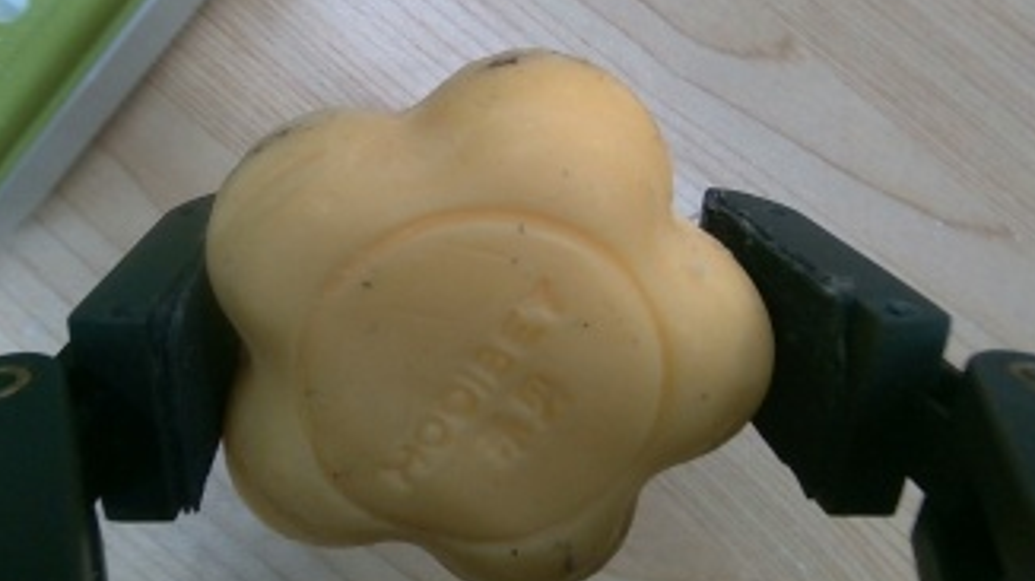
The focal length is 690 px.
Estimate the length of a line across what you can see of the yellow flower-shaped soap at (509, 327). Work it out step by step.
Physical size ~ 5.7 cm
Edges: (230, 419), (728, 256)
Apparent size = sqrt((728 - 230)**2 + (419 - 256)**2) = 524 px
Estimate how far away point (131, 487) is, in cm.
7.0
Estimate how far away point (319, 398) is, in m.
0.067
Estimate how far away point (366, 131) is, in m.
0.068
